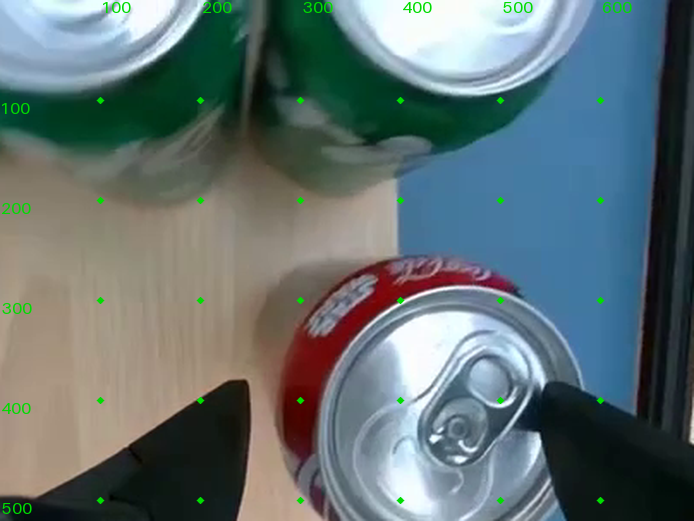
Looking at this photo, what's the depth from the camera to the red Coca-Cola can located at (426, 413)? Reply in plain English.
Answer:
The depth of the red Coca-Cola can located at (426, 413) is 4.2 in.
